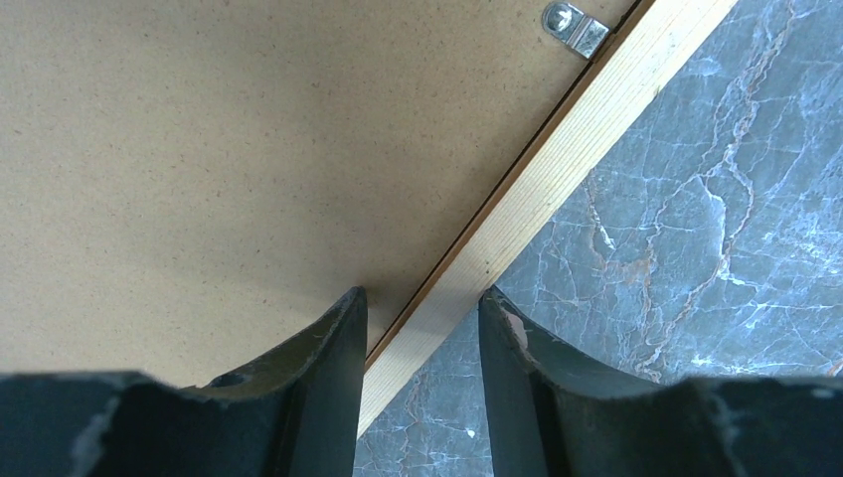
approach-axis distance from fingertips to the small metal clip: 2.6 centimeters
sideways move to the small metal clip: 3.8 centimeters right
